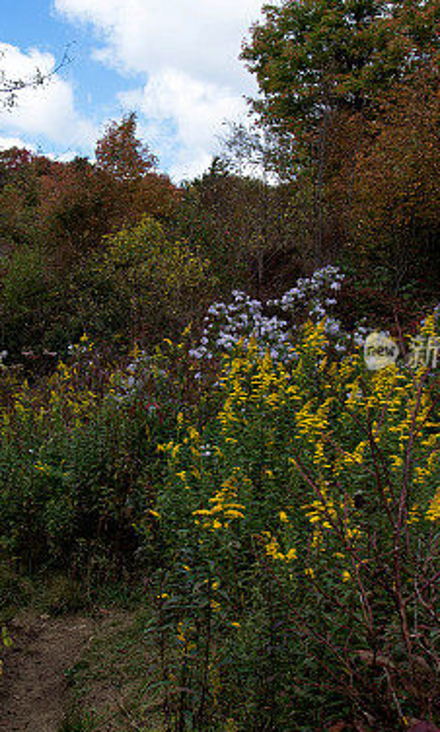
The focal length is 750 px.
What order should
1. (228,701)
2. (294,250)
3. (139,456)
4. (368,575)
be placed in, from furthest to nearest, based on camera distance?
(294,250)
(139,456)
(228,701)
(368,575)

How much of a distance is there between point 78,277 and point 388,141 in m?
6.08

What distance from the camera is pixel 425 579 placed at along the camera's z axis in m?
1.61

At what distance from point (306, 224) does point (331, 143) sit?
12.3 ft

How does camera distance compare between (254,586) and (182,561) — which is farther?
(182,561)

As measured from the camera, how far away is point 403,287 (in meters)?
13.3

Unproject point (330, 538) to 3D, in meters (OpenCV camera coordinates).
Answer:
(0.40, 0.62, 2.77)

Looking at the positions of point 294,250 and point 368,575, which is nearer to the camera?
point 368,575

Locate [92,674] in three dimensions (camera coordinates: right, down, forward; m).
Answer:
(-0.67, 1.62, 3.96)

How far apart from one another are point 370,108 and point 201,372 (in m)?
14.2

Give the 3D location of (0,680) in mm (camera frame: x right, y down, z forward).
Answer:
(-1175, 1678, 4001)

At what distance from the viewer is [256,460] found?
4.15 meters

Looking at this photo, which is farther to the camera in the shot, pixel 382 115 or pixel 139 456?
pixel 382 115

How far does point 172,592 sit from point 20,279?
10.4 m

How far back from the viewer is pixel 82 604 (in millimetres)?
4867

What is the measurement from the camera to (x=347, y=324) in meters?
11.6

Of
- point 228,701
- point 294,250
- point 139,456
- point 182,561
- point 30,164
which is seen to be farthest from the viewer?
point 30,164

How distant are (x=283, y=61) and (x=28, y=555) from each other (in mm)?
21471

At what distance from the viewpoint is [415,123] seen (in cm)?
1360

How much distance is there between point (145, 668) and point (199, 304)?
26.0 ft

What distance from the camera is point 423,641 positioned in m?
1.57

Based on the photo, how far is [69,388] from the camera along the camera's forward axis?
7.23 meters

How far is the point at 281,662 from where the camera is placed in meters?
2.65
